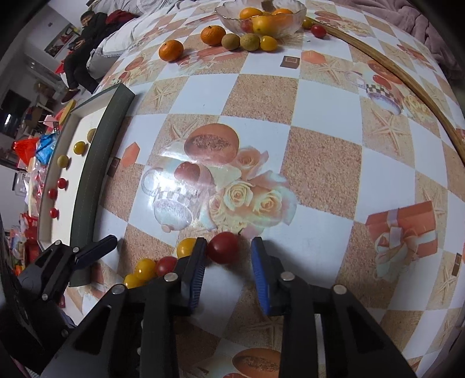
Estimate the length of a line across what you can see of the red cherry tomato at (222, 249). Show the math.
True size ~ 2.2 cm
Edge pixels: (222, 232), (222, 264)
Size in the image = 264 - 232 = 32 px
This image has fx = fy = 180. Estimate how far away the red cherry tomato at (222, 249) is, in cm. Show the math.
Depth = focal length * true size / size in the image = 180 * 2.2 / 32 = 12.4 cm
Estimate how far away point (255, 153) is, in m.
0.140
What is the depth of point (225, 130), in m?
0.152
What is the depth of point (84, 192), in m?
0.166
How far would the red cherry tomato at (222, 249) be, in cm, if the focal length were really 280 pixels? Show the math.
Depth = focal length * true size / size in the image = 280 * 2.2 / 32 = 19.2 cm
